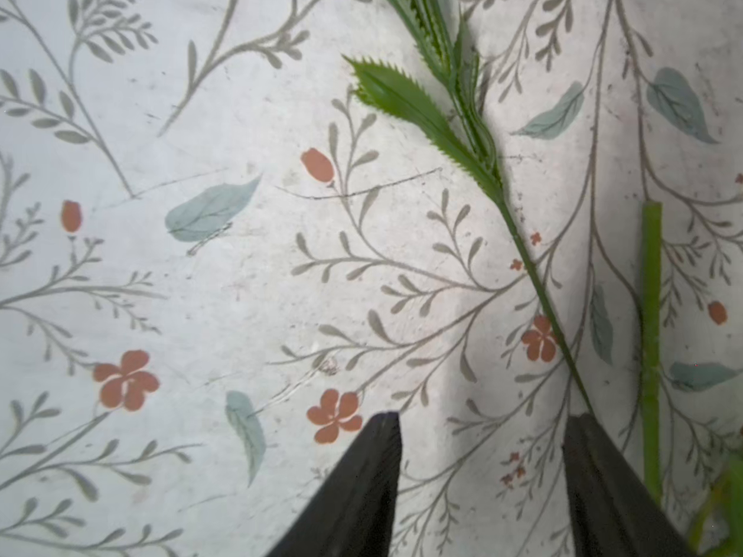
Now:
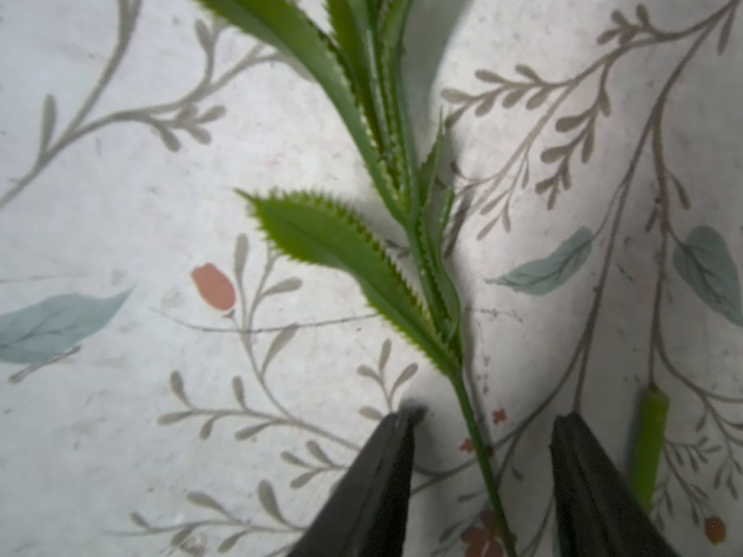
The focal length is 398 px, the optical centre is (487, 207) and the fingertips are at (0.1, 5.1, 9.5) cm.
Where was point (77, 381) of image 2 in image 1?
[232, 249]
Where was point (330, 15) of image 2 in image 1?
out of view
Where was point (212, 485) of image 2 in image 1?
[335, 318]
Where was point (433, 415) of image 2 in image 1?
[487, 243]
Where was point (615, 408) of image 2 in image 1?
[622, 221]
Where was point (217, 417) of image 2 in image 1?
[332, 265]
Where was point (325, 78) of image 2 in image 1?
out of view
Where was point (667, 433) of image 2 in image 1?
[665, 236]
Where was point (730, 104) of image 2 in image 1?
out of view
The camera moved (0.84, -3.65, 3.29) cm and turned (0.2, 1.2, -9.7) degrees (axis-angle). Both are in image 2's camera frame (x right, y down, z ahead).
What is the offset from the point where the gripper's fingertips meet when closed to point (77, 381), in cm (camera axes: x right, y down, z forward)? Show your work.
Match in image 1: (232, 249)
Lens distortion: small
With the camera's turn undone = (232, 249) rotated by (-0.2, -1.2, 9.7) degrees = (216, 206)
Parallax in y = 206 - 381 = -175 px
Pixels from centre = 206 - 207 = -1 px
Depth = (focal length · move down - pixels from centre · move ahead) / parallax = (398 · (-3.65) - (-1) · 3.29) / (-175) = (-1452.7 - (-3.29)) / (-175) = -1449.41 / (-175) = 8.3 cm
Right of the camera ≈ -8.6 cm
Down from the camera ≈ 3.4 cm
Offset = (right, down, depth) - fingertips = (-8.6, 3.4, 8.3) - (0.1, 5.1, 9.5) = (-8.7, -1.7, -1.2) cm
Between the fingers? no
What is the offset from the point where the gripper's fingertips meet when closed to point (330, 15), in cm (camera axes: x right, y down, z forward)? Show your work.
Match in image 1: out of view, so can't triangulate
Estimated depth ≈ 7.5 cm
Right of the camera ≈ -3.0 cm
Down from the camera ≈ -3.4 cm
Offset = (right, down, depth) - fingertips = (-3.0, -3.4, 7.5) - (0.1, 5.1, 9.5) = (-3.1, -8.5, -2.0) cm
Between the fingers? no
